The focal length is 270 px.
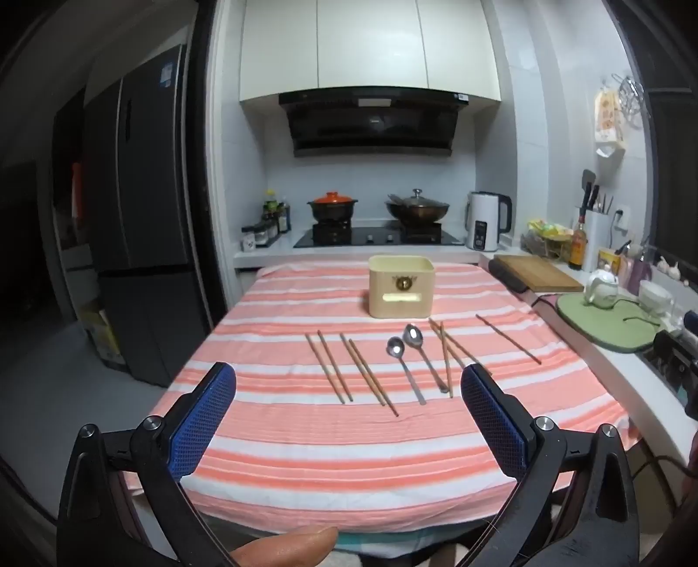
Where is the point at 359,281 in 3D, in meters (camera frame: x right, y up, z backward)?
(0.043, 0.023, -0.899)

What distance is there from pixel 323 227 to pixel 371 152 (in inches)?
22.33

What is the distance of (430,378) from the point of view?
1.501ft

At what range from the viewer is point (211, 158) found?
854 mm

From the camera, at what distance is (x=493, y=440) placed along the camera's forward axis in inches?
2.85

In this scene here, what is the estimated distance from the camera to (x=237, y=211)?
111.4 cm

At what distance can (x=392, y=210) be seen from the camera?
1.241m

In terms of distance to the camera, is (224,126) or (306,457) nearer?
(306,457)

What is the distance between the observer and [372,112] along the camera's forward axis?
1.158 meters

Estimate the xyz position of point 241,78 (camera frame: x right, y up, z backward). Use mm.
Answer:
(-506, 1013, -932)

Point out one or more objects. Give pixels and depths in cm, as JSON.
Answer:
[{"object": "larger spoon", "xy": [425, 355], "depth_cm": 52.0}, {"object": "cream utensil box", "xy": [401, 286], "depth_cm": 63.7}, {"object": "lone chopstick", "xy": [509, 339], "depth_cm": 53.9}, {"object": "small spoon", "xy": [406, 371], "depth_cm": 47.9}, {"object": "striped tablecloth", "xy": [332, 452], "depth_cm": 32.1}]

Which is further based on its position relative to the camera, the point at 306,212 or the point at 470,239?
the point at 306,212

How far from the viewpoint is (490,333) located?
570 mm

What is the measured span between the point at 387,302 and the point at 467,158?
1271 mm

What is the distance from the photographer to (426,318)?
2.179 feet

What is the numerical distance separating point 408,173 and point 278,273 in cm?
98.6

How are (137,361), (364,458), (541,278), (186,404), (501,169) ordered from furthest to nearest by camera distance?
(137,361)
(501,169)
(541,278)
(364,458)
(186,404)

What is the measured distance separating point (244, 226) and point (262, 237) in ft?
0.391
